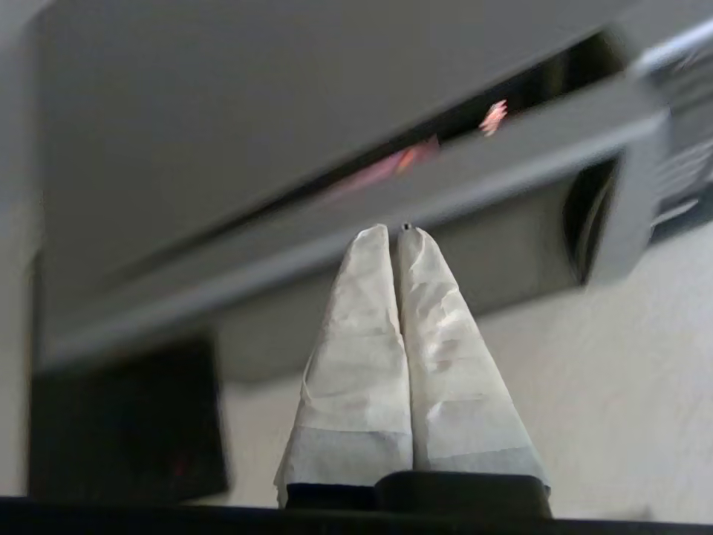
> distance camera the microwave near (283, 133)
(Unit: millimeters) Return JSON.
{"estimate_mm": 276}
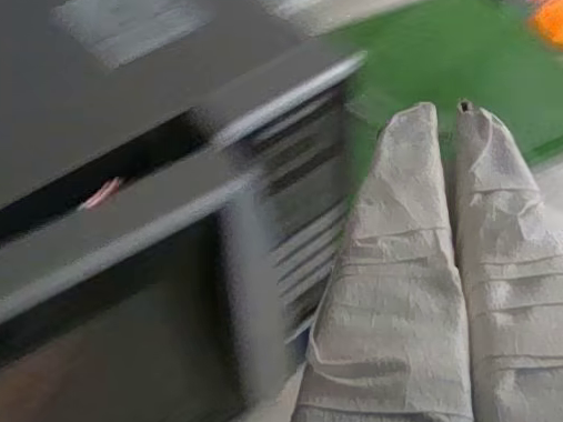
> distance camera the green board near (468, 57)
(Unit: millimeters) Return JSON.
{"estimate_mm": 756}
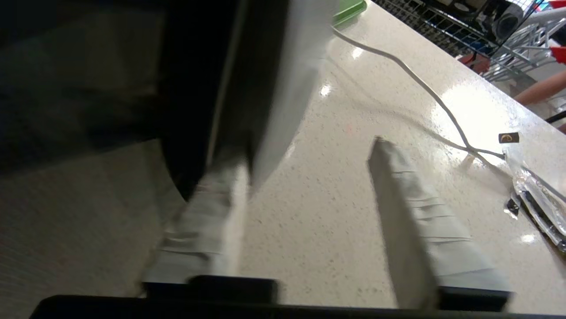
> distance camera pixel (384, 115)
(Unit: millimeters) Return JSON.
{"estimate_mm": 408}
